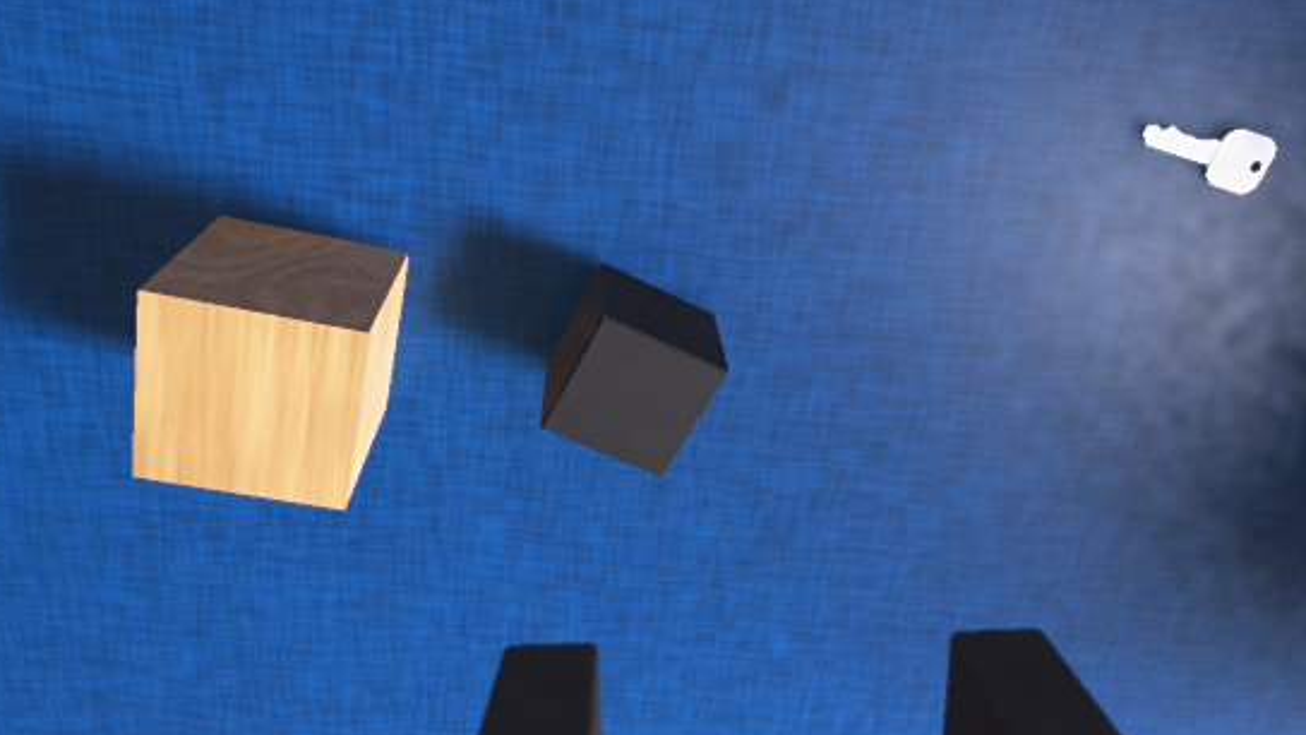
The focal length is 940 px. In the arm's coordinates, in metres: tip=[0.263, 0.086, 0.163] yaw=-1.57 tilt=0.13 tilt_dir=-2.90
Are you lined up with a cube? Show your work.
Cube: pixel (265, 361)
Going straight down, the gripper lands at: (658, 162)
Error right in the picture ≈ -0.108 m
Error up in the picture ≈ -0.034 m
Picture right, in the arm's axes = (cos(yaw), sin(yaw)) = (cos(-1.57), sin(-1.57)) = (0.001, -1.000)
Picture up, in the arm's axes = (-sin(yaw), cos(yaw)) = (1.000, 0.001)
Move = error right × picture right + error up × picture up = -0.108 × (0.001, -1.000) + (-0.034) × (1.000, 0.001) = (-0.034, 0.108) m
Target = tip + move = (0.263, 0.086) + (-0.034, 0.108) = (0.229, 0.194) m
Distance to move = √((-0.034)² + 0.108²) = 0.113 m
Lined up (within 0.02 m)? 0.113 ≥ 0.02, so no
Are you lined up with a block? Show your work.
Block: pixel (632, 371)
Going straight down, the gripper lands at: (658, 162)
Error right in the picture ≈ -0.011 m
Error up in the picture ≈ -0.050 m
Picture right, in the arm's axes = (cos(yaw), sin(yaw)) = (cos(-1.57), sin(-1.57)) = (0.001, -1.000)
Picture up, in the arm's axes = (-sin(yaw), cos(yaw)) = (1.000, 0.001)
Move = error right × picture right + error up × picture up = -0.011 × (0.001, -1.000) + (-0.050) × (1.000, 0.001) = (-0.050, 0.011) m
Target = tip + move = (0.263, 0.086) + (-0.050, 0.011) = (0.213, 0.097) m
Distance to move = √((-0.050)² + 0.011²) = 0.051 m
Lined up (within 0.02 m)? 0.051 ≥ 0.02, so no
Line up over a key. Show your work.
Key: pixel (1218, 154)
Going straight down, the gripper lands at: (658, 162)
Error right in the picture ≈ 0.178 m
Error up in the picture ≈ -0.002 m
Picture right, in the arm's axes = (cos(yaw), sin(yaw)) = (cos(-1.57), sin(-1.57)) = (0.001, -1.000)
Picture up, in the arm's axes = (-sin(yaw), cos(yaw)) = (1.000, 0.001)
Move = error right × picture right + error up × picture up = 0.178 × (0.001, -1.000) + (-0.002) × (1.000, 0.001) = (-0.002, -0.178) m
Target = tip + move = (0.263, 0.086) + (-0.002, -0.178) = (0.261, -0.092) m
Distance to move = √((-0.002)² + (-0.178)²) = 0.178 m
Already lined up (within 0.02 m)? 0.178 ≥ 0.02, so no
